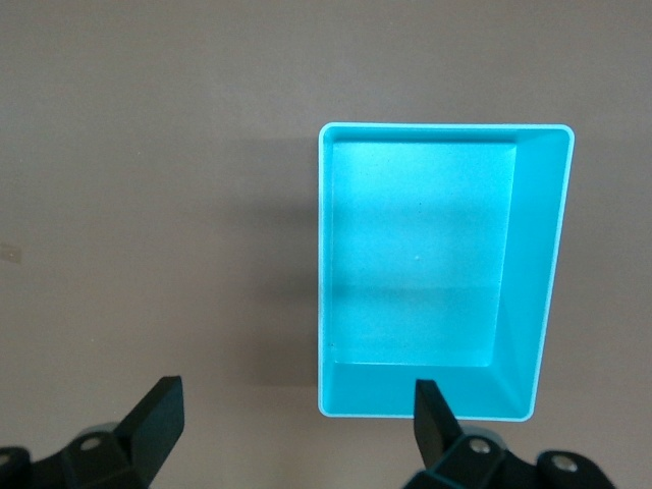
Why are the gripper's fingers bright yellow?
The gripper's fingers are not yellow; they are black.
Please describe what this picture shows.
The picture shows an empty, bright blue rectangular tray on a plain greyish-brown surface, with two black gripper fingers visible at the bottom edge.
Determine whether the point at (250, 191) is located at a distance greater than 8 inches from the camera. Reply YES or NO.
YES.
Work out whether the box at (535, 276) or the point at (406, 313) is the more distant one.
point at (406, 313)
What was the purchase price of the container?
The price of the container cannot be determined from the photo.
